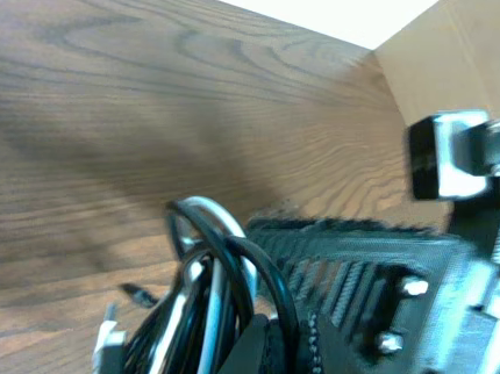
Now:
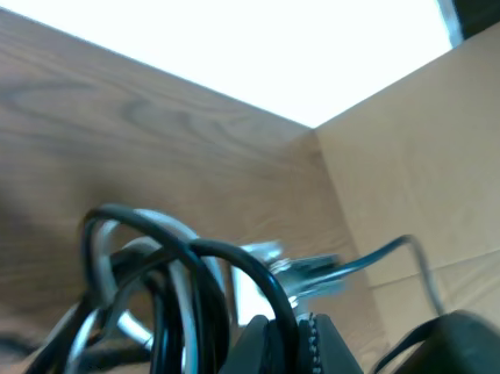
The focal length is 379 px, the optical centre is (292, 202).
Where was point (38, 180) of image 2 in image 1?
[103, 119]
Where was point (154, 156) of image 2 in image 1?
[211, 88]
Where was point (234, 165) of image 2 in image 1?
[293, 93]
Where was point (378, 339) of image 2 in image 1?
hidden
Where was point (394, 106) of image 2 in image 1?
[466, 8]
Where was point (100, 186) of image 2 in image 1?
[163, 122]
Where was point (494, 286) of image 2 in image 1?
out of view
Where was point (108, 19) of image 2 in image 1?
out of view
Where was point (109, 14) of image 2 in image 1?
out of view
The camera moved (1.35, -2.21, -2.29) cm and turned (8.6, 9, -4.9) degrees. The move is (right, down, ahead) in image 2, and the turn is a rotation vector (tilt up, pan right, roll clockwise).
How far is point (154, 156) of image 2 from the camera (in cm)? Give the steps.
Same point in image 1: (211, 88)
Lens distortion: small
Corrected for the turn = (211, 88) rotated by (-8.6, -9, 4.9) degrees = (158, 135)
Shift in y = 135 - 156 = -21 px
Pixels from centre = 135 - 202 = -67 px
Depth = (focal length * move down - pixels from centre * move ahead) / shift = (379 * (-2.21) - (-67) * (-2.29)) / (-21) = (-837.59 - 153.43) / (-21) = -991.02 / (-21) = 47.2 cm
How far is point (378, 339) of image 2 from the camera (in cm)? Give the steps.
Same point in image 1: hidden, so can't triangulate
Depth: about 81.2 cm
